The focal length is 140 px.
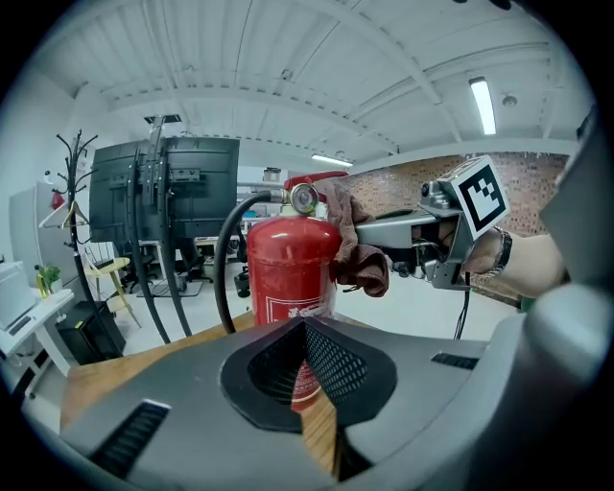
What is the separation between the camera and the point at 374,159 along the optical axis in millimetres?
3594

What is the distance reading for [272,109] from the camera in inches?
75.04

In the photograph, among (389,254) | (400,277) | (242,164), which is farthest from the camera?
(242,164)

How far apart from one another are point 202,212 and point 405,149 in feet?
13.822

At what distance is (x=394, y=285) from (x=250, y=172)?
4212 mm

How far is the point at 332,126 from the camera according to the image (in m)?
2.341

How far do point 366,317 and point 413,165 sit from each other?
3326 millimetres

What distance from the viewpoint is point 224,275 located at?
0.163m

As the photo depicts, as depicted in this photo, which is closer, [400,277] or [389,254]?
[389,254]

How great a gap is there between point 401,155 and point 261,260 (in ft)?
13.541

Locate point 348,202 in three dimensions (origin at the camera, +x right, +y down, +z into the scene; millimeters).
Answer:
(59, -48, 177)

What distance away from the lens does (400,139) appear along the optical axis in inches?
97.09

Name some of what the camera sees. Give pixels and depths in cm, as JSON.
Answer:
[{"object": "gauge", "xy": [303, 198], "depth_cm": 16.4}]

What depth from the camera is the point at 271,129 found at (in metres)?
2.546

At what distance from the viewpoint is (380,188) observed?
3436 mm

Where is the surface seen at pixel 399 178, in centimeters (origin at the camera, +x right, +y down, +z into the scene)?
(232.8, -147.3, 294.3)

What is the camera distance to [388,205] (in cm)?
329.3

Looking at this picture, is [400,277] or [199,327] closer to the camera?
[199,327]
